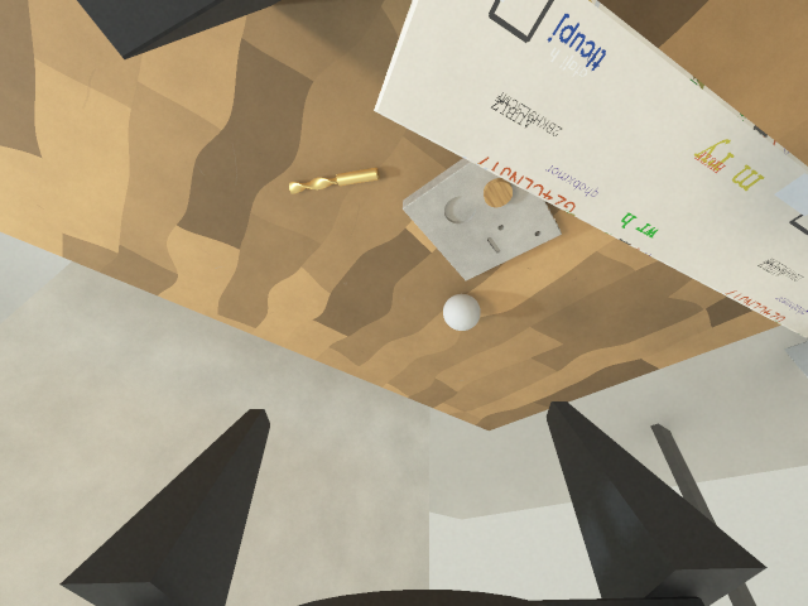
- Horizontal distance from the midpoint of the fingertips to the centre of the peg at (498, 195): 6 cm
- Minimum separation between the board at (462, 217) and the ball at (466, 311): 2 cm
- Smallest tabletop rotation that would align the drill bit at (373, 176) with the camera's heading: 76 degrees
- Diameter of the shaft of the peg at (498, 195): 2 cm
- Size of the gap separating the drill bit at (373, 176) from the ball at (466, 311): 14 cm
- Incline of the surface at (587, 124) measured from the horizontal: 0 degrees
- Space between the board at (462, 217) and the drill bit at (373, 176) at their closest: 3 cm
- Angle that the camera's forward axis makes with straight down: 47 degrees
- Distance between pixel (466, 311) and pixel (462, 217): 10 cm
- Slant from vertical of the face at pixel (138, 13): 90 degrees
